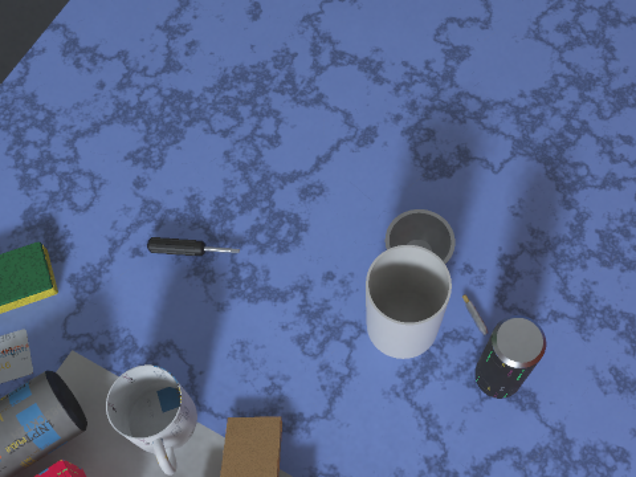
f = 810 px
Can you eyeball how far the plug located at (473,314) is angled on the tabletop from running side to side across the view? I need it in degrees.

65 degrees

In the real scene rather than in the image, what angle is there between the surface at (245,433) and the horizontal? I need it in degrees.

22 degrees

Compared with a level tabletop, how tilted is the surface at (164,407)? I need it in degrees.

0 degrees

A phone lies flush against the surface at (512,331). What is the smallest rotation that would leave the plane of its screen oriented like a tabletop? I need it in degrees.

0 degrees

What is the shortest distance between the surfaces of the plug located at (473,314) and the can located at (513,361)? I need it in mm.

21 mm

